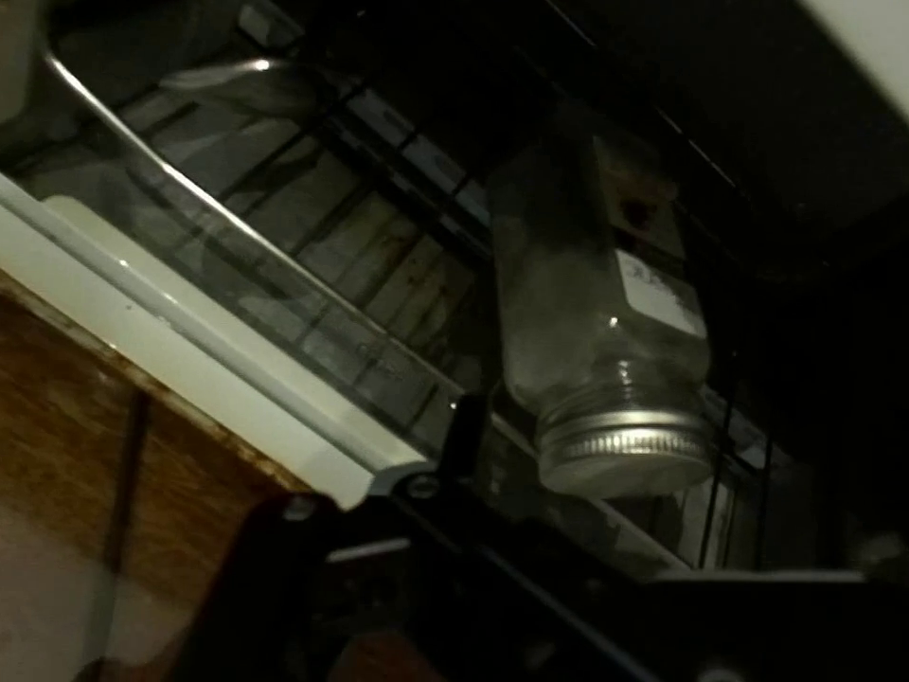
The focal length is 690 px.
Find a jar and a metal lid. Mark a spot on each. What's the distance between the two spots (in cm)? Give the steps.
Jar: pixel (603, 332), depth ~ 17.5 cm
Metal lid: pixel (633, 451), depth ~ 16.6 cm
Difference in the image plane ~ 2.9 cm
Depth difference = 17.5 - 16.6 = 0.9 cm
Total distance = sqrt(difference in the image plane**2 + depth difference**2) = sqrt(2.9**2 + 0.9**2) = 3.0 cm
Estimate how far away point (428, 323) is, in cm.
24.4
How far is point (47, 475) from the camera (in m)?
0.175
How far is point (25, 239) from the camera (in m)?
0.170
